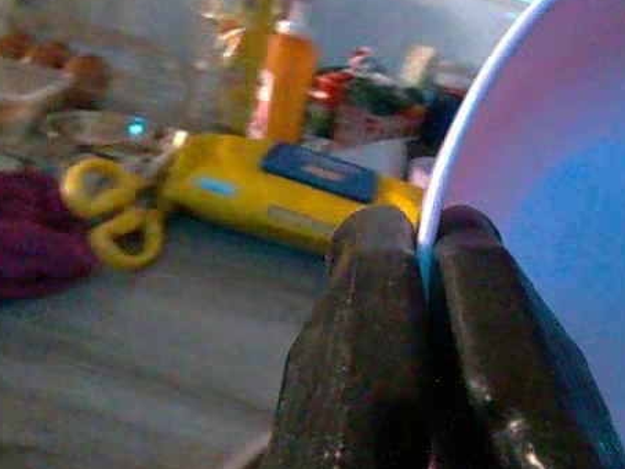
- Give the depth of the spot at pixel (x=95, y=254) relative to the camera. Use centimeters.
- 33.0 cm
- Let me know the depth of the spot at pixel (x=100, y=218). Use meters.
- 0.342 m
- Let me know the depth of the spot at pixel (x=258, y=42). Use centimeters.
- 66.9 cm
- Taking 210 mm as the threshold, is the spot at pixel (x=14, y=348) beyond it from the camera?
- yep
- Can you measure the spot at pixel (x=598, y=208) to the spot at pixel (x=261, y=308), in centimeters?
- 25.2 cm
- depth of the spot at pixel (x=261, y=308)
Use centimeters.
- 34.5 cm
